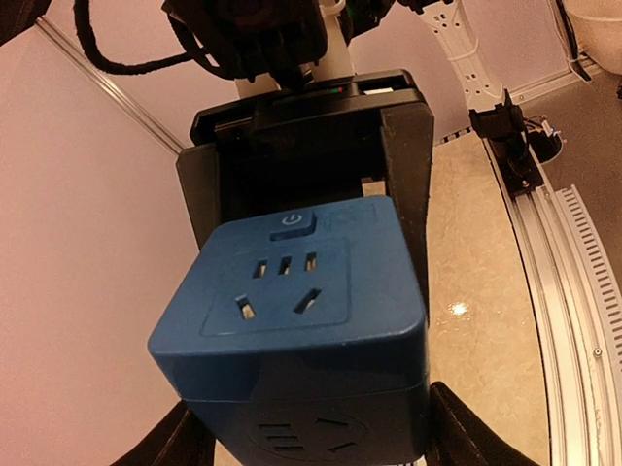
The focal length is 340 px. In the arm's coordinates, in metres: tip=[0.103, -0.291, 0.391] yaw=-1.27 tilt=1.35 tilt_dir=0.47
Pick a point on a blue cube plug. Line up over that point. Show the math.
Blue cube plug: at (292, 330)
Where the gripper would land: (316, 403)
Error right in the image ≈ 0.024 m (measured in the arm's xy plane; from this camera angle, the point appears left of the landing spot)
Error up in the image ≈ -0.002 m
Image right, in the arm's axes = (cos(yaw), sin(yaw)) = (cos(-1.27), sin(-1.27)) = (0.296, -0.955)
Image up, in the arm's axes = (-sin(yaw), cos(yaw)) = (0.955, 0.296)
Move = error right · image right + error up · image up = 0.024 · (0.296, -0.955) + (-0.002) · (0.955, 0.296) = (0.005, -0.024) m
New position = tip + move = (0.103, -0.291) + (0.005, -0.024) = (0.108, -0.315) m
Length of the move = √(0.005² + (-0.024)²) = 0.025 m
Already lined up (within 0.02 m)? 0.025 ≥ 0.02, so no
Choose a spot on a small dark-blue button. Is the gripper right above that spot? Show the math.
Small dark-blue button: at (291, 222)
Where the gripper would land: (316, 403)
Error right in the image ≈ 0.020 m (measured in the arm's xy plane; from this camera angle, the point appears left of the landing spot)
Error up in the image ≈ 0.034 m
Image right, in the arm's axes = (cos(yaw), sin(yaw)) = (cos(-1.27), sin(-1.27)) = (0.296, -0.955)
Image up, in the arm's axes = (-sin(yaw), cos(yaw)) = (0.955, 0.296)
Move = error right · image right + error up · image up = 0.020 · (0.296, -0.955) + 0.034 · (0.955, 0.296) = (0.038, -0.009) m
New position = tip + move = (0.103, -0.291) + (0.038, -0.009) = (0.141, -0.300) m
Length of the move = √(0.038² + (-0.009)²) = 0.039 m
Lined up (within 0.02 m)? 0.039 ≥ 0.02, so no
